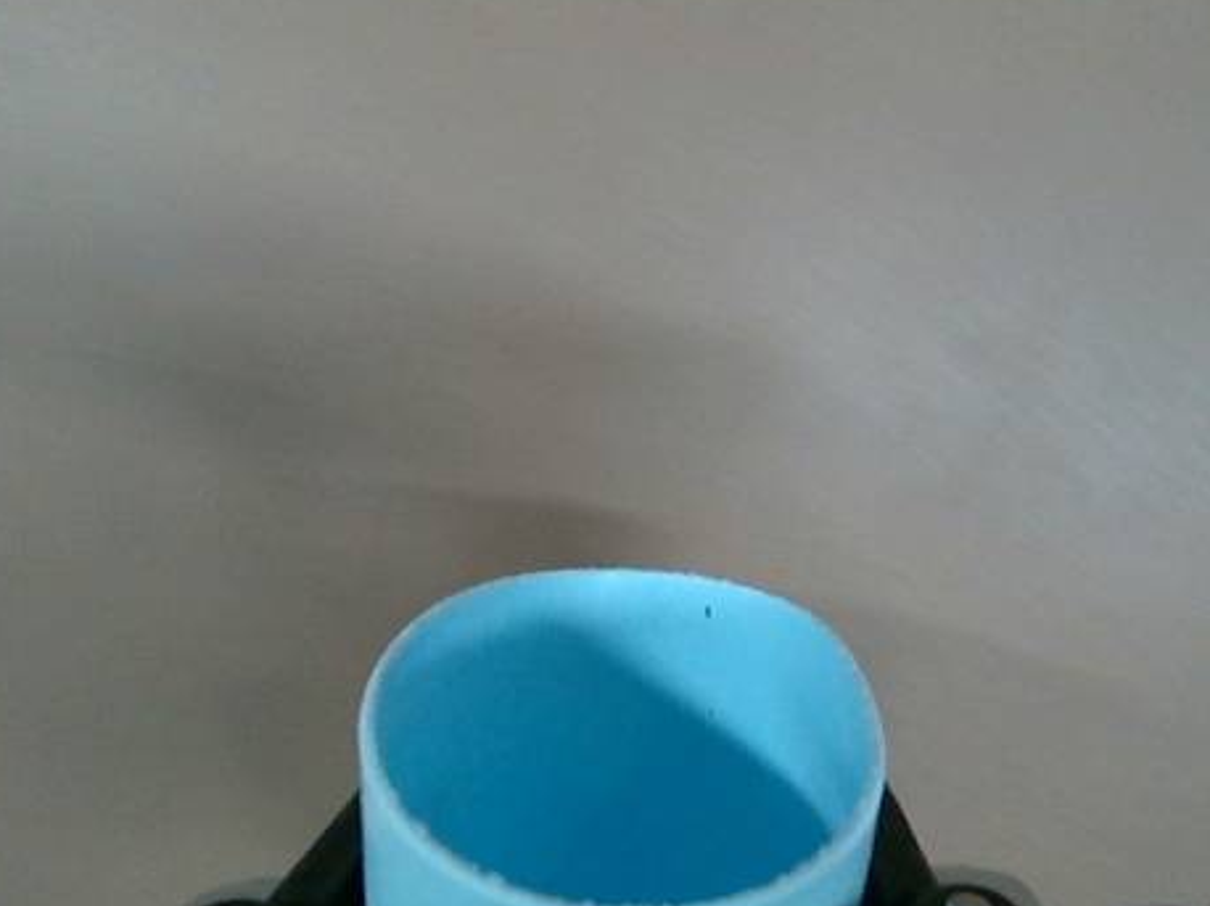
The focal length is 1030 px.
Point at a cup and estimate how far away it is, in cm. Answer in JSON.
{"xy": [622, 764], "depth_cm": 17.4}
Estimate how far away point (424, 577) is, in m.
0.23
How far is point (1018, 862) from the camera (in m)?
0.23
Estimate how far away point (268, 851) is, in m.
0.23
